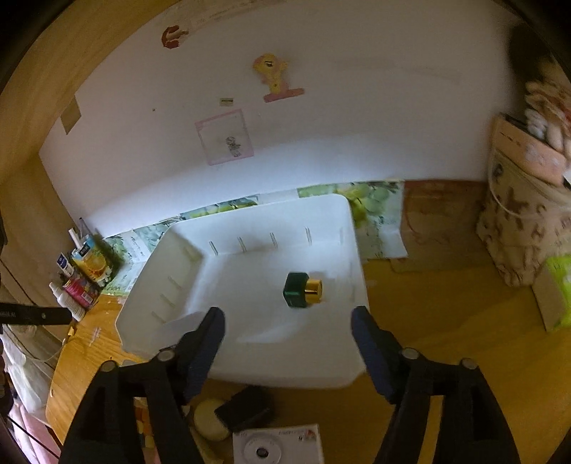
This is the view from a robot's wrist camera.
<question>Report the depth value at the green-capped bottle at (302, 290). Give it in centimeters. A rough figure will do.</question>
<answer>26</answer>
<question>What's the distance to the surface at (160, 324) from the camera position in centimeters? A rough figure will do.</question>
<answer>30</answer>
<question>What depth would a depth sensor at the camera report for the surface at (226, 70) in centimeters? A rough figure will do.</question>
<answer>19</answer>
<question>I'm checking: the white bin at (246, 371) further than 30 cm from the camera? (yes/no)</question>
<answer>No.</answer>
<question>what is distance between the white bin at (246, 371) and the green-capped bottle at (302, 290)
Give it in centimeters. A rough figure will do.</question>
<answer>12</answer>
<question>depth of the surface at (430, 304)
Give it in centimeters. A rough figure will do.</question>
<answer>24</answer>
